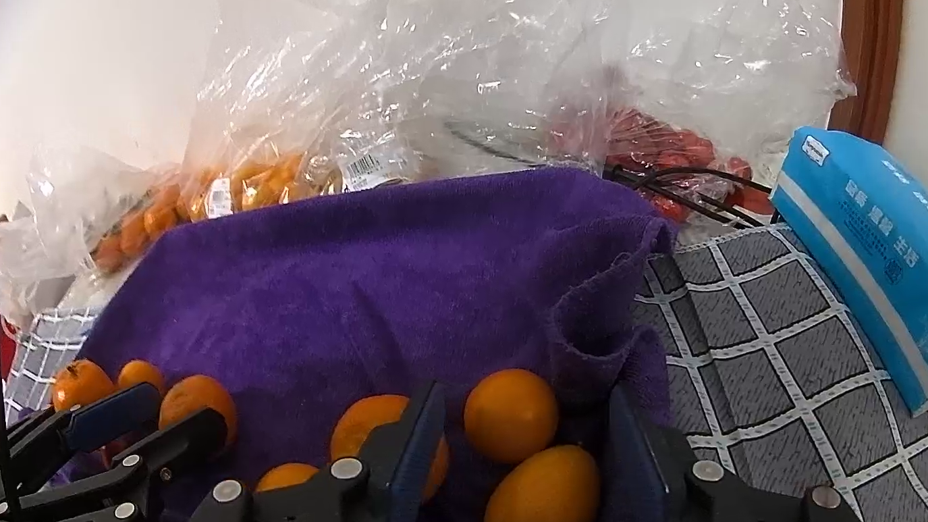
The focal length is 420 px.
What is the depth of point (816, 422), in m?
0.129
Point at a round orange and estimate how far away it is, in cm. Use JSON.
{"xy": [511, 416], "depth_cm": 12.3}
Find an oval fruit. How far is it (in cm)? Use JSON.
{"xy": [542, 508], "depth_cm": 10.2}
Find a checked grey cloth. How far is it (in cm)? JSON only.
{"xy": [822, 400], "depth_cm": 13.4}
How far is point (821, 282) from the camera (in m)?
0.171
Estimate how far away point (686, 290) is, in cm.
19.5
